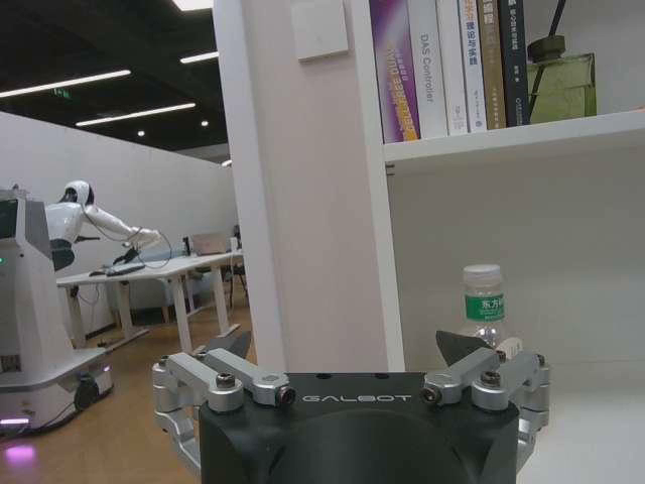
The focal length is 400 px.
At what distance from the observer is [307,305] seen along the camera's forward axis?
70.4 cm

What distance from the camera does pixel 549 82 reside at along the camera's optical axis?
48.0 cm

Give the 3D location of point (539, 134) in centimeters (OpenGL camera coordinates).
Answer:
(21.0, 11.0, -38.1)

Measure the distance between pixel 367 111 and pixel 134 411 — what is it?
248.1cm

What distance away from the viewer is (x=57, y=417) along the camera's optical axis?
2.19m

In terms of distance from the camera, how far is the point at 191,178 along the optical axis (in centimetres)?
599.4

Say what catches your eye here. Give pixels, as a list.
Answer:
- clear bottle (484, 310)

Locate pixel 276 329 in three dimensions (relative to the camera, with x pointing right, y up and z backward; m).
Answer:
(-0.083, -0.145, -0.708)

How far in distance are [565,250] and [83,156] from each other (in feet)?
15.20

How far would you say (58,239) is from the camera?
2459mm

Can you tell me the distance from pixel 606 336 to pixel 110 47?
6.31 m

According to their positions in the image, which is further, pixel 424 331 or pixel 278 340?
pixel 278 340

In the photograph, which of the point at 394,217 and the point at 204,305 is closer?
the point at 394,217

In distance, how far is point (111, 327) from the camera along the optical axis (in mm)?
4275

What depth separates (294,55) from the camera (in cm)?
66.1

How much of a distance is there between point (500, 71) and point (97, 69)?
6.88 meters

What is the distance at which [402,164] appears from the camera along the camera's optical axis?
0.46 m

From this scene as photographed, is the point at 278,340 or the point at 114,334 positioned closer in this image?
the point at 278,340
